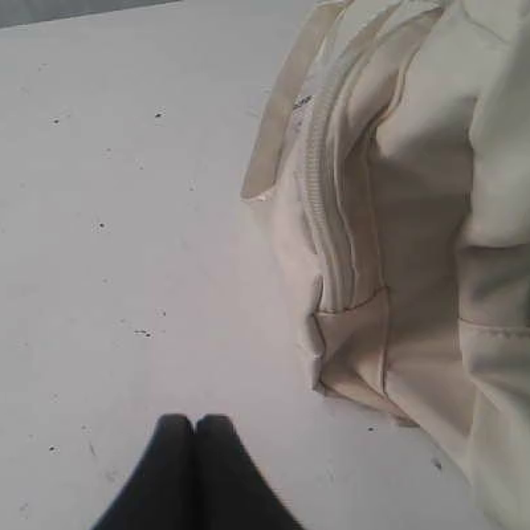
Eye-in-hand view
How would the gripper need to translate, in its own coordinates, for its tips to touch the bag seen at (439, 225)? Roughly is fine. In the end effector's own frame, reaching the bag seen at (439, 225) takes a move of 3 inches right, 1 inch up and 4 inches forward.
